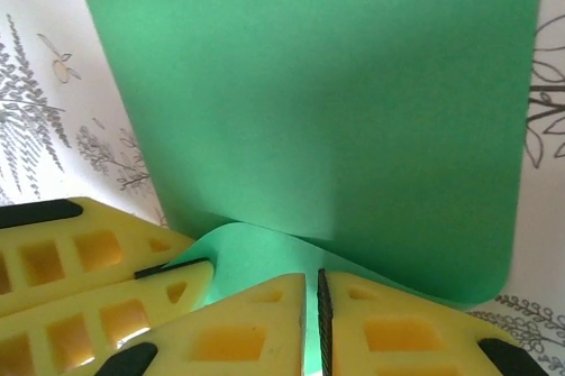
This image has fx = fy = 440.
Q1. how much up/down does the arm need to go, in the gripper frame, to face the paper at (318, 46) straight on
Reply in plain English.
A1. The TCP, moving up or down in the tool frame to center on the paper at (318, 46), needs to go 5.1 cm up.

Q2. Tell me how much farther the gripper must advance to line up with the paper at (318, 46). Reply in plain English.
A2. In the gripper's forward direction, the gap from the tips to the paper at (318, 46) measures 0.7 cm.

